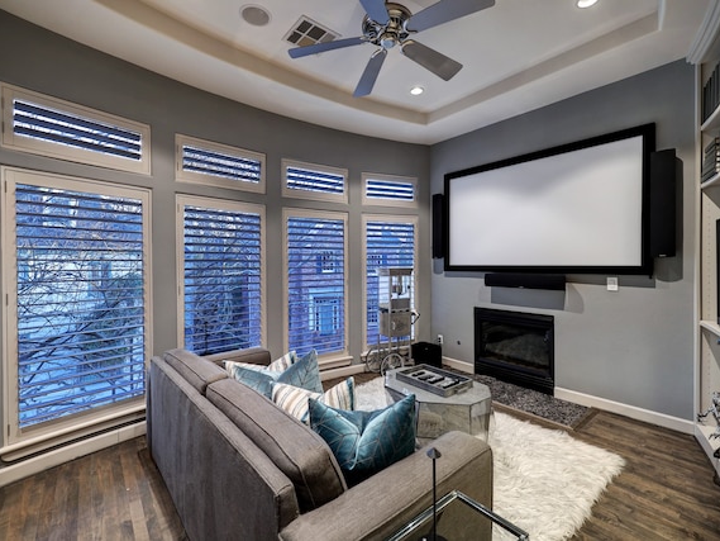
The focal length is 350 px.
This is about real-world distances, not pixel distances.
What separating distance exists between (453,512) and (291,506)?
60 cm

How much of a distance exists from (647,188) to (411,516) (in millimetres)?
3418

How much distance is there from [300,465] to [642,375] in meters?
3.44

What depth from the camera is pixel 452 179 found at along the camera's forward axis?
186 inches

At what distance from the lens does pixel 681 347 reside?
2953 millimetres

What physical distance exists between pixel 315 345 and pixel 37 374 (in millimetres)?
2456

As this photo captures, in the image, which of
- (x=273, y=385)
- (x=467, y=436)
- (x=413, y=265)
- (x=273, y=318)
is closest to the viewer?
(x=467, y=436)

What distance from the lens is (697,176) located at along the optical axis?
2.82 m

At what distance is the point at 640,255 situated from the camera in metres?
3.14

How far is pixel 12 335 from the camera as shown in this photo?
2317 millimetres

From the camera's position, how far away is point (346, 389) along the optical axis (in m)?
1.77

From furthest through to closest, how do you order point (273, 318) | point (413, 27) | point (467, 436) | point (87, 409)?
point (273, 318) → point (87, 409) → point (413, 27) → point (467, 436)

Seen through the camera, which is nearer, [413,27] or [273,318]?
[413,27]

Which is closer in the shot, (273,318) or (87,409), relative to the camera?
(87,409)

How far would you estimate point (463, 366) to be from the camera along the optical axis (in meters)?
4.59

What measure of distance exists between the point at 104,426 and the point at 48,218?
63.8 inches

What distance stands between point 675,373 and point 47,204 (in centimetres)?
509

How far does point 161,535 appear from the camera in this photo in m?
1.86

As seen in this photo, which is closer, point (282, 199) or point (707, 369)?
point (707, 369)

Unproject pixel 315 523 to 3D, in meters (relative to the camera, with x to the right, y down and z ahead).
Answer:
(-0.13, 0.72, 1.00)

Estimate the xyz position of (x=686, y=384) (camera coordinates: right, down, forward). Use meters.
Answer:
(2.72, 0.95, 2.92)

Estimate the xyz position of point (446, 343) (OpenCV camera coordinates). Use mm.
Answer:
(1194, 1019, 4853)

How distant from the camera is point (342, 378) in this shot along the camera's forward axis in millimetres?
4343
